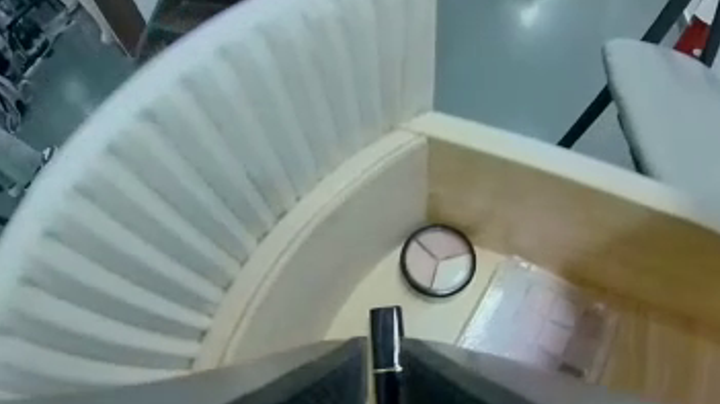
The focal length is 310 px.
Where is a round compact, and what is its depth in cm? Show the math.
Location: (437, 261)
Endpoints: (398, 261), (474, 261)
Apparent span = 474 − 398 = 76 px
Actual span ≈ 5.0 cm
Depth = focal length × actual span ÷ apparent span = 310 × 5.0 ÷ 76 = 20.4 cm
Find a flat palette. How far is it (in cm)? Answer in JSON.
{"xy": [536, 327], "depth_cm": 17.7}
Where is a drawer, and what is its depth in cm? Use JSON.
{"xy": [624, 218], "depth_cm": 12.2}
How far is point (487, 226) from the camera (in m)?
0.186
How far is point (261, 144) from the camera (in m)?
0.094
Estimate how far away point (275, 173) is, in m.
0.105
